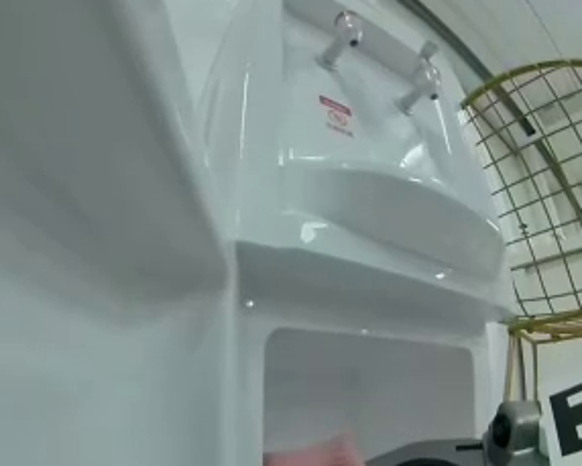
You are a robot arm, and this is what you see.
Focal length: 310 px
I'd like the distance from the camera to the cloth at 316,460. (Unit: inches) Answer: ~4.8 in
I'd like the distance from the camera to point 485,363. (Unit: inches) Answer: ~10.6 in
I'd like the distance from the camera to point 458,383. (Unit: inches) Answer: ~10.4 in
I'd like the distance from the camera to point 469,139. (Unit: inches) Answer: ~15.7 in
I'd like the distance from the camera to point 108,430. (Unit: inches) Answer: ~3.0 in
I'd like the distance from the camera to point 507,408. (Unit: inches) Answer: ~4.7 in
